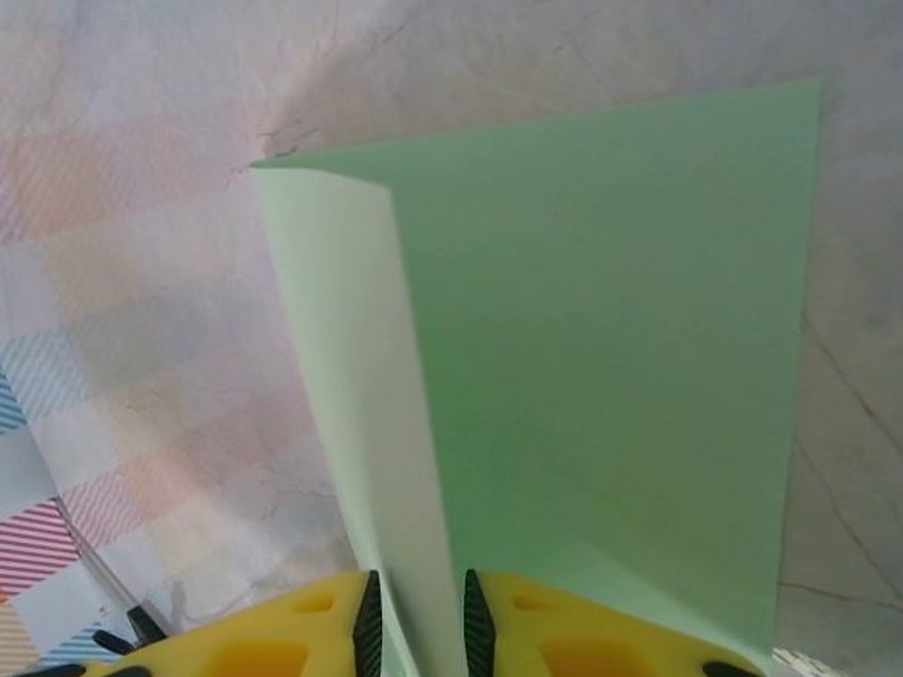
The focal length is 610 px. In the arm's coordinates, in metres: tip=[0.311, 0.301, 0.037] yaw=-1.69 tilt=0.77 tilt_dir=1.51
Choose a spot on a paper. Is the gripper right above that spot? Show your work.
Paper: pixel (620, 355)
Spot straight below the gripper: (517, 519)
Error right in the picture ≈ 0.014 m
Error up in the picture ≈ 0.038 m
Picture right, in the arm's axes = (cos(yaw), sin(yaw)) = (cos(-1.69), sin(-1.69)) = (-0.119, -0.993)
Picture up, in the arm's axes = (-sin(yaw), cos(yaw)) = (0.993, -0.119)
Move = error right × picture right + error up × picture up = 0.014 × (-0.119, -0.993) + 0.038 × (0.993, -0.119) = (0.036, -0.018) m
Goal = tip + move = (0.311, 0.301) + (0.036, -0.018) = (0.347, 0.283) m
Distance to move = √(0.036² + (-0.018)²) = 0.040 m
Lined up (within 0.02 m)? 0.040 ≥ 0.02, so no
